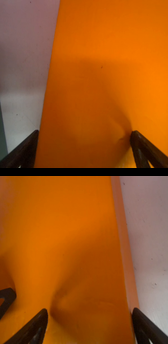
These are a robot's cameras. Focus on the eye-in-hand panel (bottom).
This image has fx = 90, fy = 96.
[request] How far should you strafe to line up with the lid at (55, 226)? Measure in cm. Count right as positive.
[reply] -4.1
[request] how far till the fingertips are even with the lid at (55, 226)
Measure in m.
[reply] 0.045
